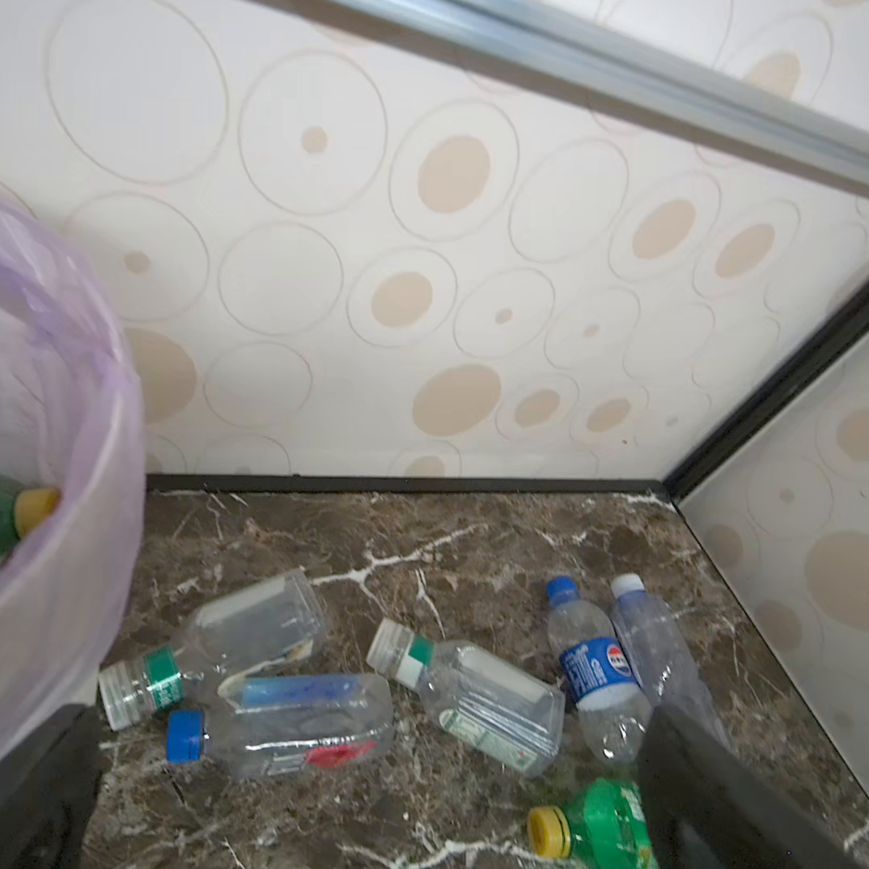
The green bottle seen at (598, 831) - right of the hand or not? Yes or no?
yes

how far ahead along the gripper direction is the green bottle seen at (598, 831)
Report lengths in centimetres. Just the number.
17.8

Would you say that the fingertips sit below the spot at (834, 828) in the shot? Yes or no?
no

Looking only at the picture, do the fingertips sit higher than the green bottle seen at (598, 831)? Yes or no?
yes

